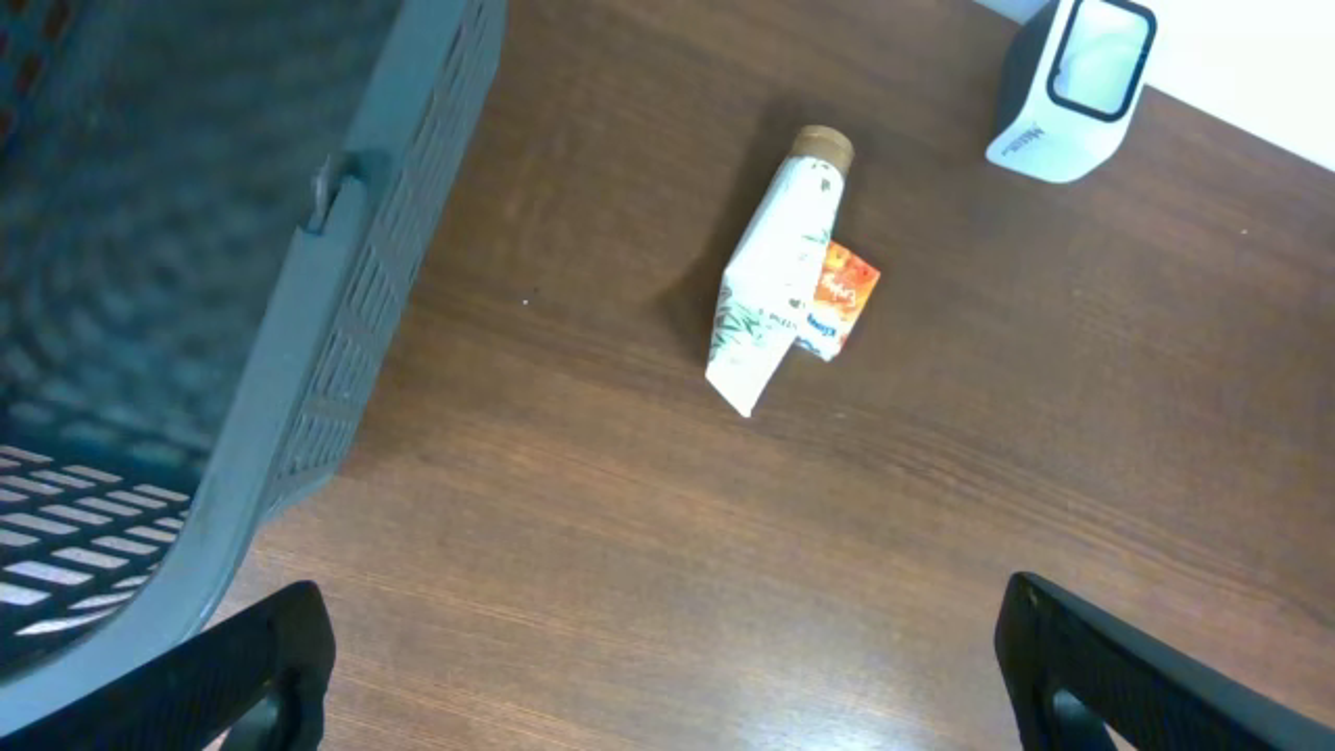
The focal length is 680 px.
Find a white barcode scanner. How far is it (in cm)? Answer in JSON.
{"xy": [1073, 76], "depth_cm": 51.5}
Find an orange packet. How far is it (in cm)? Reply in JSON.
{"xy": [850, 278], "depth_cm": 50.2}
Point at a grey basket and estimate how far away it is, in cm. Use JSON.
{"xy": [205, 282], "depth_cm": 43.1}
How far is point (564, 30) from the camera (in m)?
0.51
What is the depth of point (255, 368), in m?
0.19
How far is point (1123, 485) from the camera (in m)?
0.56
